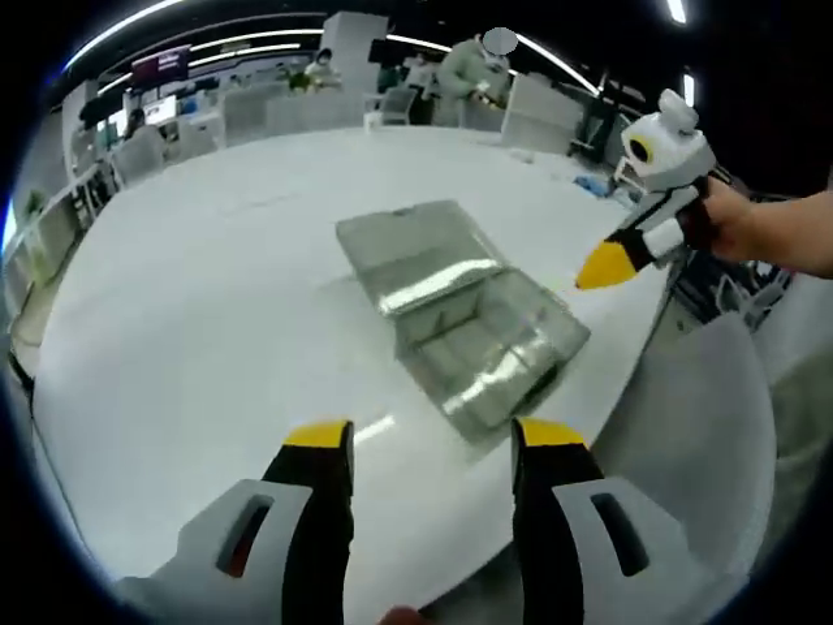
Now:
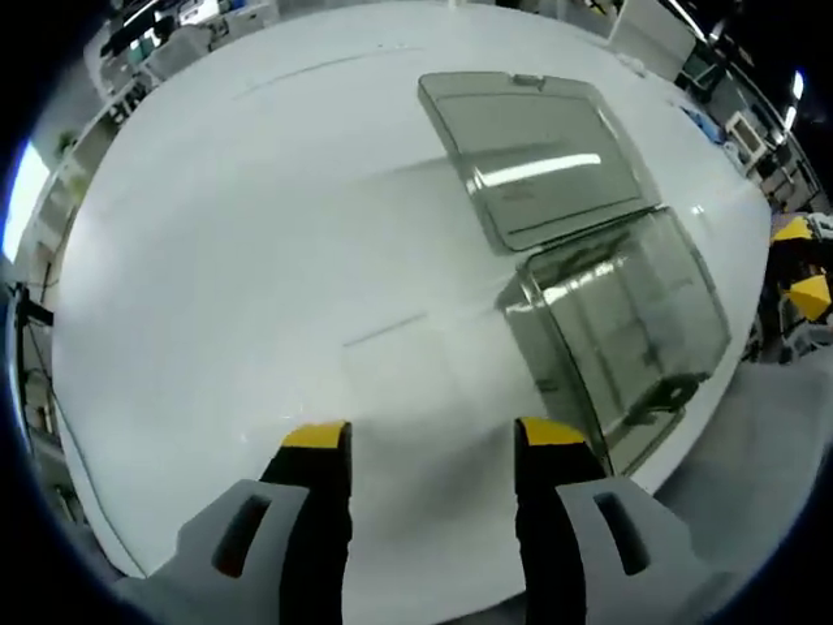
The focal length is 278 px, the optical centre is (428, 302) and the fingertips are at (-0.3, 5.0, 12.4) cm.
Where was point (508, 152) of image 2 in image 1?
[395, 264]
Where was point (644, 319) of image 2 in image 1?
[511, 344]
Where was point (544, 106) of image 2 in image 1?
[418, 224]
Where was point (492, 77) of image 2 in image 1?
[378, 216]
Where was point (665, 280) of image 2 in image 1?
[525, 314]
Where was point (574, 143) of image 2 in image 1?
[439, 247]
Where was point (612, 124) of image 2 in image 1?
[469, 225]
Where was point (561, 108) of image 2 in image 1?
[431, 223]
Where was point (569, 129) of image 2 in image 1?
[438, 236]
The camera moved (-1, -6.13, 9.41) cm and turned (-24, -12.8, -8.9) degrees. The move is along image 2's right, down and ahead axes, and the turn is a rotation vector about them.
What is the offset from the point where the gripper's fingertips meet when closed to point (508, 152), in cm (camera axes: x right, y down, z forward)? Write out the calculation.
Match in image 1: (395, 264)
Lens distortion: too large to triangulate
Depth by eye ≈ 13.6 cm
Right of the camera ≈ 4.5 cm
Down from the camera ≈ -8.5 cm
Offset = (right, down, depth) − fingertips = (4.5, -8.5, 13.6) − (-0.3, 5.0, 12.4) = (4.8, -13.5, 1.2) cm
Between the fingers? no
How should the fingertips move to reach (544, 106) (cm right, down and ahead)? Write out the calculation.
Match in image 1: (418, 224)
Lens distortion: too large to triangulate
Depth by eye ≈ 14.3 cm
Right of the camera ≈ 8.0 cm
Down from the camera ≈ -13.5 cm
Offset = (right, down, depth) − fingertips = (8.0, -13.5, 14.3) − (-0.3, 5.0, 12.4) = (8.3, -18.5, 1.9) cm
Between the fingers? no
